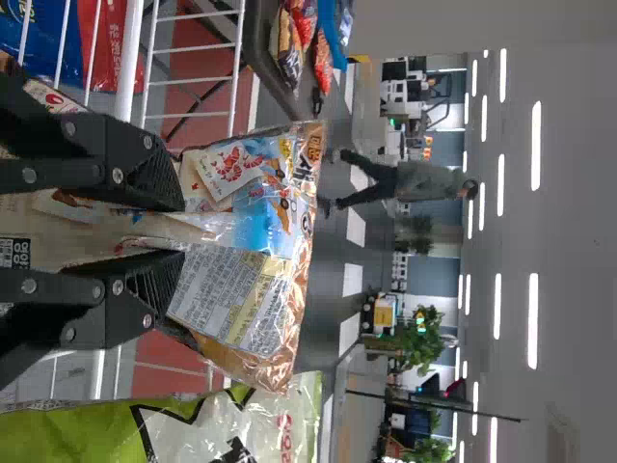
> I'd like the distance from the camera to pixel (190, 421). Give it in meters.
~0.216m
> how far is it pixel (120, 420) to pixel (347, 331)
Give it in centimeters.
~559.8cm
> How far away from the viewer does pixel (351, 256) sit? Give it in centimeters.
~562.0cm
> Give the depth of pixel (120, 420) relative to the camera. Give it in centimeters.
~20.8cm
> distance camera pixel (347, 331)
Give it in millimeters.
~5593mm
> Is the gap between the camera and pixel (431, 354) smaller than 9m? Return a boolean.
true
